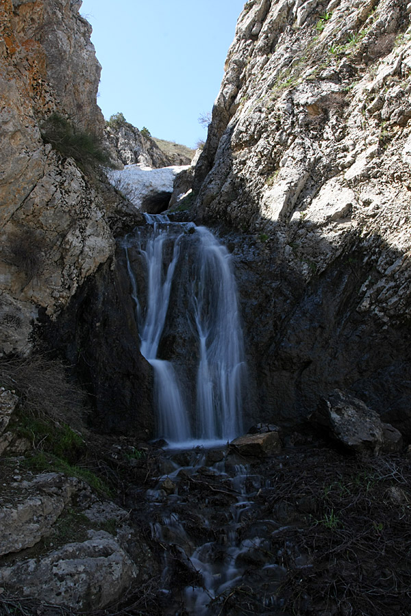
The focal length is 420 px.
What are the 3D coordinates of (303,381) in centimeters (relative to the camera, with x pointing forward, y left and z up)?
(893, -210, -158)

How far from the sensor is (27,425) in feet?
17.1

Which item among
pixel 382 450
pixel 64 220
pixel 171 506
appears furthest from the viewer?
pixel 64 220

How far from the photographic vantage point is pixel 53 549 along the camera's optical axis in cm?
385

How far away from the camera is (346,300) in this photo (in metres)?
9.28

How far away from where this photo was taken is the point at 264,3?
15742 mm

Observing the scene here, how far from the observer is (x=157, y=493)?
5695 millimetres

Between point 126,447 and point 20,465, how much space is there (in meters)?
2.58

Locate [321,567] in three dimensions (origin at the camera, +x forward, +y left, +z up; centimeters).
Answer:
(421, -118, -263)

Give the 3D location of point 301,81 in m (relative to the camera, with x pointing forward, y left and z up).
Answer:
(12.27, -2.84, 6.70)

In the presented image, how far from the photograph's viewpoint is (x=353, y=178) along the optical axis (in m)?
10.0

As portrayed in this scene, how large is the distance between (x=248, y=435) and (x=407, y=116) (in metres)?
7.92

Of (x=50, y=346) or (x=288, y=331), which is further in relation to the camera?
(x=288, y=331)

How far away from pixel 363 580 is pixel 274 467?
8.54 ft

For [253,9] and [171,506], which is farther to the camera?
[253,9]

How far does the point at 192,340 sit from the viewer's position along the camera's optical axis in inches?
379

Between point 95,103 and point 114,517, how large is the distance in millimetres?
12459

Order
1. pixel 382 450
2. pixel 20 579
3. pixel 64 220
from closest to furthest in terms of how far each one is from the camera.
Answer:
1. pixel 20 579
2. pixel 382 450
3. pixel 64 220

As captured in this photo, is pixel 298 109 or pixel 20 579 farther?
pixel 298 109

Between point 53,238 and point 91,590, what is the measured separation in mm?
6075

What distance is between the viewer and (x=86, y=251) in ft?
27.7

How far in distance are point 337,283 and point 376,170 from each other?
9.22ft

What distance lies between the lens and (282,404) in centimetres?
890
